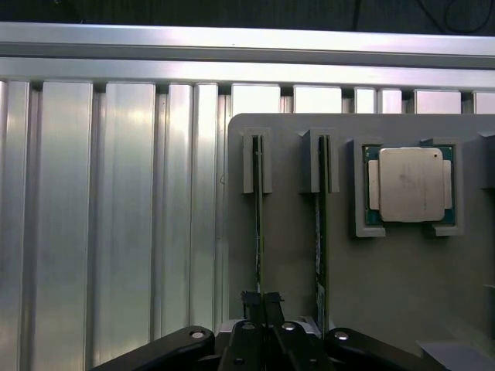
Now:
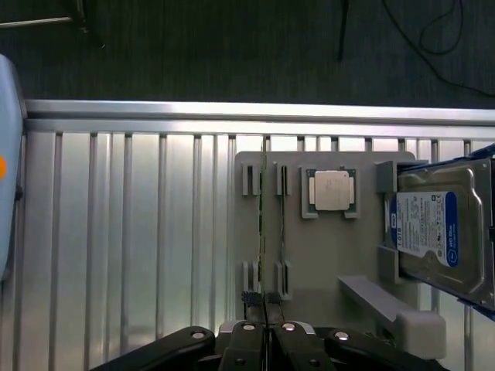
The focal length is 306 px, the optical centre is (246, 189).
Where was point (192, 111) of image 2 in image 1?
[152, 41]
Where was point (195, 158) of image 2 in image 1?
[157, 123]
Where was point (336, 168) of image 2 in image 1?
[418, 144]
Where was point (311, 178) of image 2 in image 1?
[372, 162]
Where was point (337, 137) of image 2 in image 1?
[413, 90]
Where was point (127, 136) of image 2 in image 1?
[35, 85]
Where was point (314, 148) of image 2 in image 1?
[371, 110]
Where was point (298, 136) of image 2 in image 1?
[344, 88]
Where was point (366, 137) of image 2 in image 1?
[463, 92]
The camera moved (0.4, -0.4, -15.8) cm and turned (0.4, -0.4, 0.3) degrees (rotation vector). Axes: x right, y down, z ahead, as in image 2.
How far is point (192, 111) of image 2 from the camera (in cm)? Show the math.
Match in image 1: (152, 41)
Lens distortion: small
Corrected for the turn = (152, 41) rotated by (-0.4, 0.4, -0.3) degrees = (154, 44)
Disparity in y = 44 − 111 = -67 px
Pixels from centre = 44 − 189 = -145 px
Depth = (focal length × move down − pixels from centre × move ahead) ÷ disparity = (306 × (-0.4) − (-145) × (-15.8)) ÷ (-67) = (-122.4 − 2291) ÷ (-67) = -2413.4 ÷ (-67) = 36.0 cm
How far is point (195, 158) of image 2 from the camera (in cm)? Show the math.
Match in image 1: (157, 123)
Lens distortion: small
Corrected for the turn = (157, 123) rotated by (-0.4, 0.4, -0.3) degrees = (159, 126)
Disparity in x = 159 − 195 = -36 px
Pixels from centre = 159 − 246 = -87 px
Depth = (focal length × move right − pixels from centre × move ahead) ÷ disparity = (306 × 0.4 − (-87) × (-15.8)) ÷ (-36) = (122.4 − 1374.6) ÷ (-36) = -1252.2 ÷ (-36) = 34.8 cm
